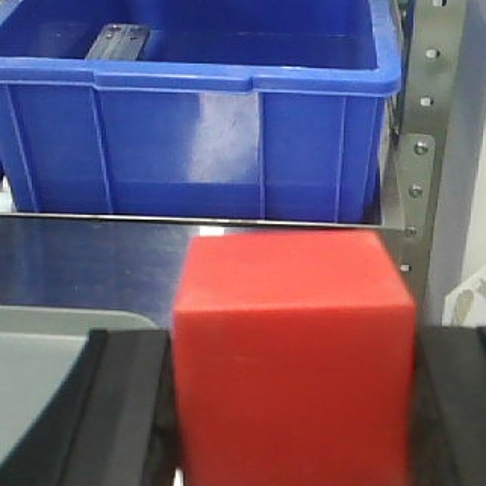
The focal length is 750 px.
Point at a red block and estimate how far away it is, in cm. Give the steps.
Pixel: (295, 385)
Endpoints: (173, 374), (414, 374)
Span in pixels = 414 - 173 = 241 px
Actual span ≈ 3.5 cm
Depth = focal length × actual span / span in pixels = 750 × 3.5 / 241 = 10.9 cm
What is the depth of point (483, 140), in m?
0.83
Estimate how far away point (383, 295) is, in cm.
10.3
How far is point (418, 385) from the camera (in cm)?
10.6
